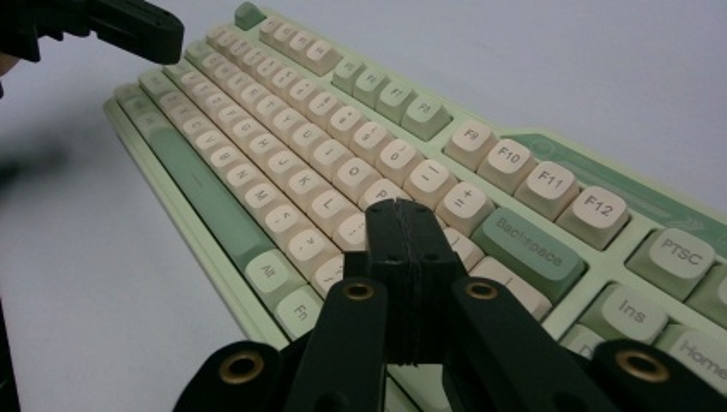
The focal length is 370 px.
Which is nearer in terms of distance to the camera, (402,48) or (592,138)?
(592,138)

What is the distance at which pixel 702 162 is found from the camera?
7.03 inches

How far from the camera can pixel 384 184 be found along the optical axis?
0.161 meters

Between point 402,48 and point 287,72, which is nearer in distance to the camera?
point 287,72

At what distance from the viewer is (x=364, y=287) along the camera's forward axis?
0.227 ft

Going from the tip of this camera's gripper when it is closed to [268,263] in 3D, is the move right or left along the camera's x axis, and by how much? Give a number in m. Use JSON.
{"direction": "left", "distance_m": 0.047}

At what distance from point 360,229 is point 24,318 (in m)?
0.181

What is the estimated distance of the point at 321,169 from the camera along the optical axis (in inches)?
7.02

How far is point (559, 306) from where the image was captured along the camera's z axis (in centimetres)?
12.4

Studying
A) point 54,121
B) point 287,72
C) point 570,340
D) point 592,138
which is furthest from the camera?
point 54,121

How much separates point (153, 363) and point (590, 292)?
177 mm

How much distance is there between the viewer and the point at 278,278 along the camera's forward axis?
5.72 inches

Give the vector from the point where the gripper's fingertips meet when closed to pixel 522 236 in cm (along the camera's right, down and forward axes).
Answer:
(4.8, 0.4, 2.0)

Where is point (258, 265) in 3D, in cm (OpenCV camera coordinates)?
(-4.2, 2.4, 15.1)

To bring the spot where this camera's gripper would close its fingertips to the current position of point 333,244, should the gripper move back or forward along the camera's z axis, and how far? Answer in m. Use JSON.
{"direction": "forward", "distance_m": 0.042}

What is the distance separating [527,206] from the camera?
0.146 metres

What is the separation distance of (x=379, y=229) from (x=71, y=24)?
19.9cm

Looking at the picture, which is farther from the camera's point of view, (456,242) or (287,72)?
(287,72)

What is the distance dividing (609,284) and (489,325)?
0.308ft

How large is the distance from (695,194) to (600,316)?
10.2cm

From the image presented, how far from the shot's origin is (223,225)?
0.167 m

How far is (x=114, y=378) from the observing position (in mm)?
161

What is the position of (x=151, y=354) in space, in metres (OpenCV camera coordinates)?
(-0.094, 0.066, 0.165)

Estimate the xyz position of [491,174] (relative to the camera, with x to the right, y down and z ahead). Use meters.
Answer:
(0.053, -0.013, 0.153)

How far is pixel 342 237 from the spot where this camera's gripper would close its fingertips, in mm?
43

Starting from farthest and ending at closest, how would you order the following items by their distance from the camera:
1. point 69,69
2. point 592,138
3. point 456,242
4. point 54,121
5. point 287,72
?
point 69,69 > point 54,121 > point 287,72 > point 592,138 > point 456,242

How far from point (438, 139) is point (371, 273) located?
4.52 inches
